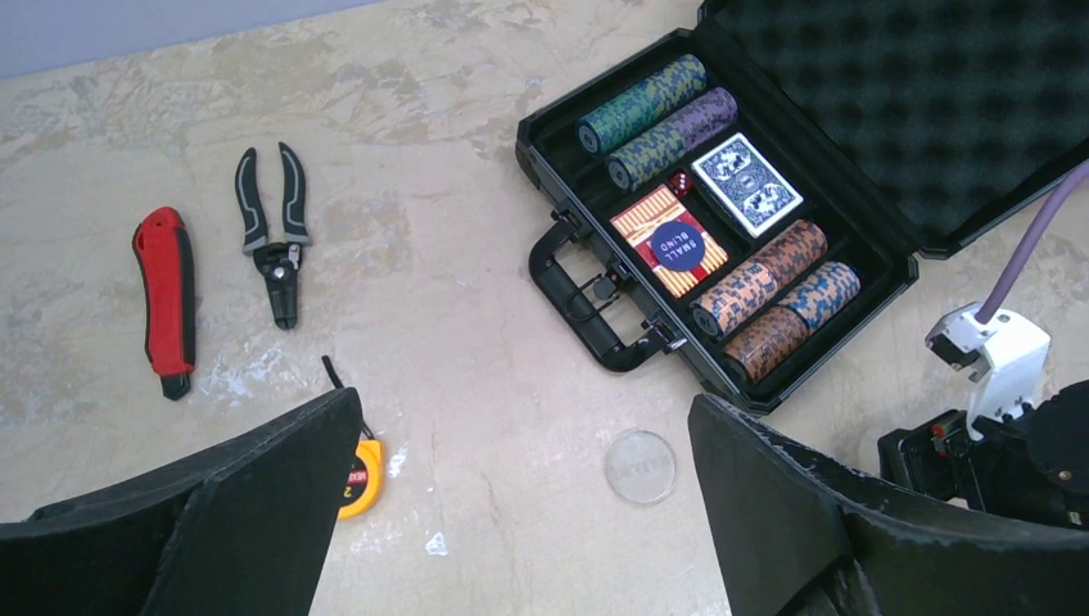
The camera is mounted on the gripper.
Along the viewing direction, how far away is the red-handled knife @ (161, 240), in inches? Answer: roughly 17.8in
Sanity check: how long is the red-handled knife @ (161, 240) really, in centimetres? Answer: roughly 16.0cm
